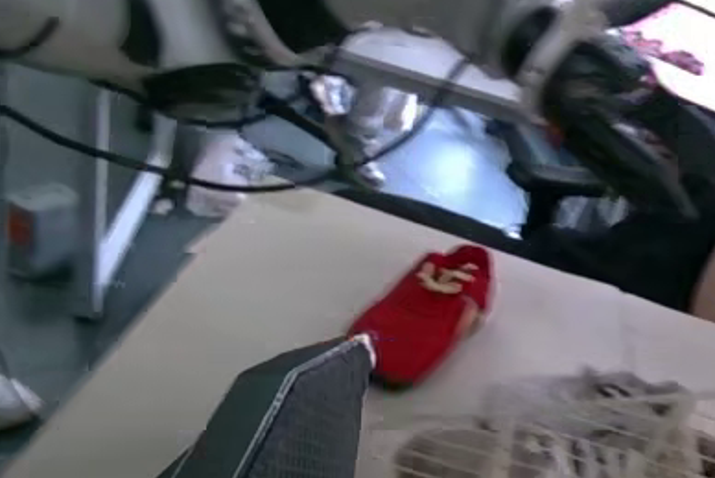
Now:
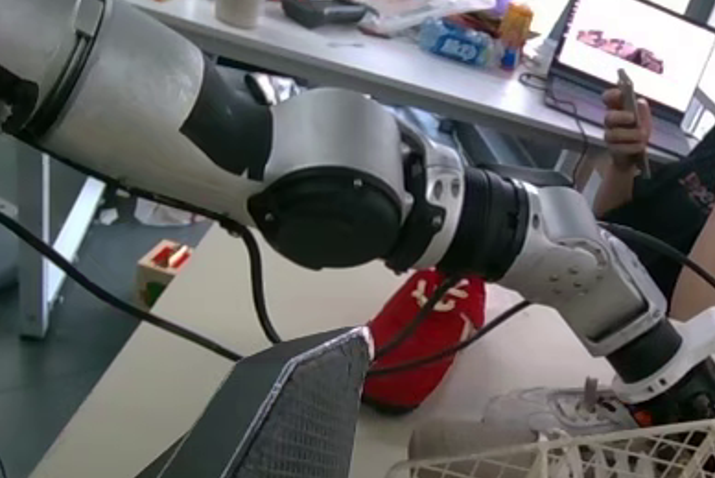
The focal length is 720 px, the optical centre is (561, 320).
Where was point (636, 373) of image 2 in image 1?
moved
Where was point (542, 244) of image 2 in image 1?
moved
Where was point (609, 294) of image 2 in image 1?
moved
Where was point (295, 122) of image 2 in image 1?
moved
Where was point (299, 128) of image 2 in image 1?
moved
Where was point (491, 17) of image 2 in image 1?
hidden
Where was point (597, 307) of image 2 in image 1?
moved
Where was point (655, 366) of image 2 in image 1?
moved
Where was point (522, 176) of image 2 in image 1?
moved
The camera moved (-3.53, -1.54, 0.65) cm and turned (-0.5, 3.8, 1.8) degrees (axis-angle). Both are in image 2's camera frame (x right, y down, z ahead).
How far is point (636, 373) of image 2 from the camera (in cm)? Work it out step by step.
In image 1: it moved, so can't triangulate
Estimated depth ≈ 43.6 cm
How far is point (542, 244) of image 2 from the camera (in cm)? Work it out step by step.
In image 1: it moved, so can't triangulate
Estimated depth ≈ 38.7 cm
